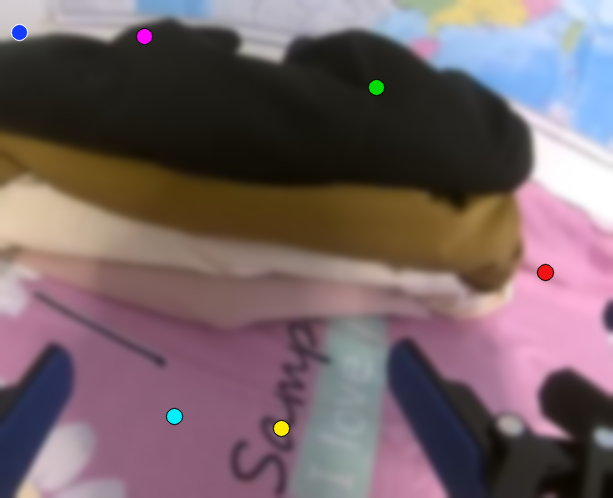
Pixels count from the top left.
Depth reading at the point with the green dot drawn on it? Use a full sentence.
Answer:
In camera coordinates, the point with the green dot drawn on it has a depth of 0.210 m.
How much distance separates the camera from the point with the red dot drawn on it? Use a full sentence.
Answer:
The camera depth at the point with the red dot drawn on it is 0.438 m.
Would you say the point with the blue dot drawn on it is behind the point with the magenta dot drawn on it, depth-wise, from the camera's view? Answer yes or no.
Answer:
yes
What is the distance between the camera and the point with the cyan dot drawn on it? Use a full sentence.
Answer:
From where the picture was taken, the point with the cyan dot drawn on it is about 0.207 m away.
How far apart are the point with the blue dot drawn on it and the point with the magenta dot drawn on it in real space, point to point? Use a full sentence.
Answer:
Between the point with the blue dot drawn on it and the point with the magenta dot drawn on it, the distance is 0.454 m.
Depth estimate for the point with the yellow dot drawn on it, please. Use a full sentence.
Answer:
From the lens, the point with the yellow dot drawn on it is about 0.220 m away.
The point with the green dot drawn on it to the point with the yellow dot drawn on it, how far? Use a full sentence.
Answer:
The distance separating the point with the green dot drawn on it and the point with the yellow dot drawn on it is roughly 0.208 m.
